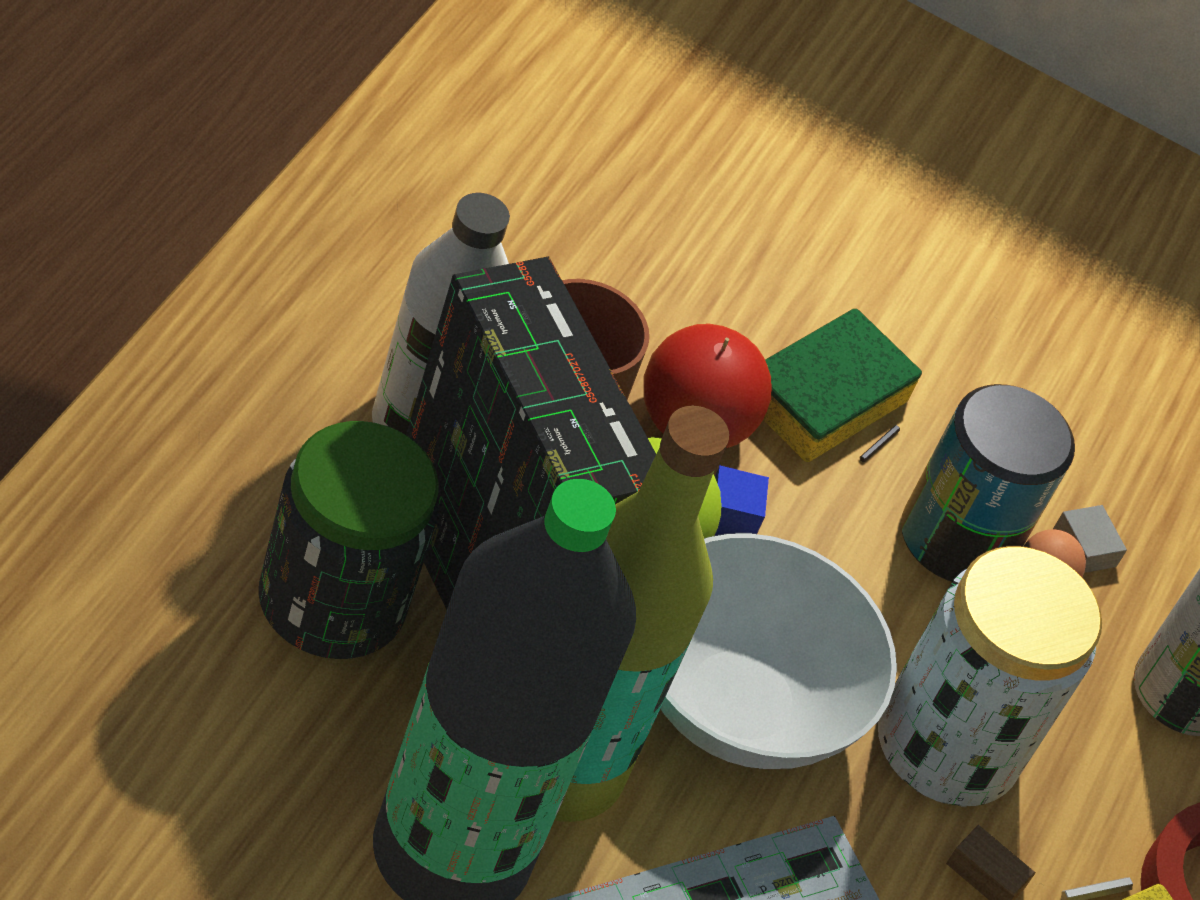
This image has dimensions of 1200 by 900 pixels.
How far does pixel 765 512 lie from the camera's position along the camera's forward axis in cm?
171.4

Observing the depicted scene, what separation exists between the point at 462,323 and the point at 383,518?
0.370ft

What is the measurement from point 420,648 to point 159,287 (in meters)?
1.304

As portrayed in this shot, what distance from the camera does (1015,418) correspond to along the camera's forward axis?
169.7cm

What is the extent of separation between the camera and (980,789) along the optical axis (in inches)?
64.32

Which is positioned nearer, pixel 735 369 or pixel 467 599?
pixel 467 599

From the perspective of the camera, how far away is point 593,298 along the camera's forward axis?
5.710 feet

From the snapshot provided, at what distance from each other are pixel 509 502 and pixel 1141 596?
1.492 ft

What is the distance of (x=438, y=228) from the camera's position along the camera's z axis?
183.5cm

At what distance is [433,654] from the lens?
55.94 inches

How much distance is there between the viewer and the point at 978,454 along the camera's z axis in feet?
5.494

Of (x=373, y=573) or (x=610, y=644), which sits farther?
(x=373, y=573)

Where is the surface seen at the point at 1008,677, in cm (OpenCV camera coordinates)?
(21.9, 12.2, 155.4)

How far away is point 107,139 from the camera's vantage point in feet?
9.742

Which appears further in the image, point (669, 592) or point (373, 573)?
point (373, 573)

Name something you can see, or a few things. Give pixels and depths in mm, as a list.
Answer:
- block [1093,536]: 1778 mm

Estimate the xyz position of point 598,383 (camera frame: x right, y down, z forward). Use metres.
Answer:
(-0.001, -0.035, 1.524)

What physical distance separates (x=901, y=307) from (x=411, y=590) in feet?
1.478
